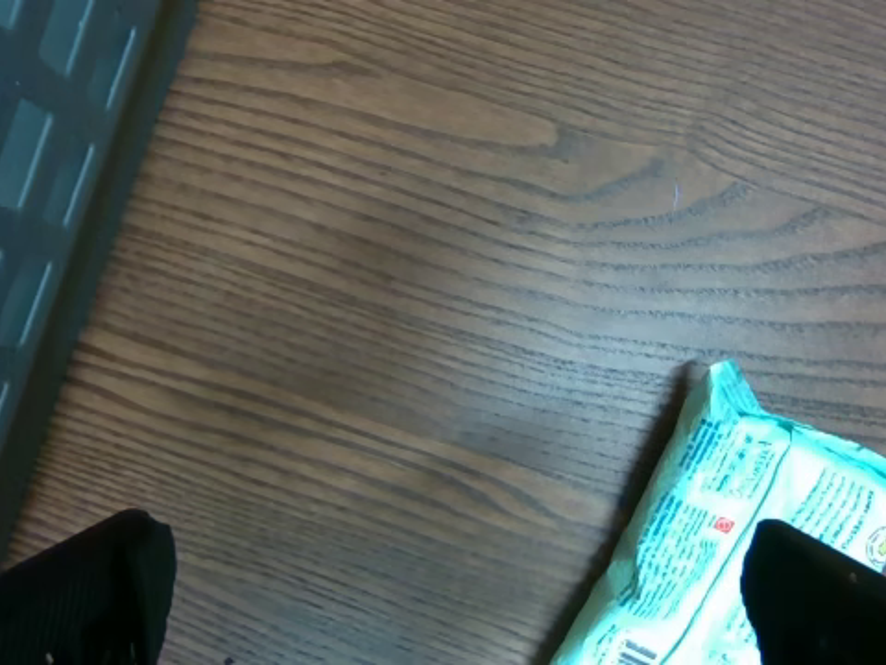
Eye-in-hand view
Input: How far away from the viewer does the teal packet sit? (Unit: mm) Reply in plain English.
Output: Its depth is about 181mm.
Input: Give the lateral move that would center the gripper on the teal packet. (Unit: mm) Reply in plain English.
Output: 92mm to the right, approximately.
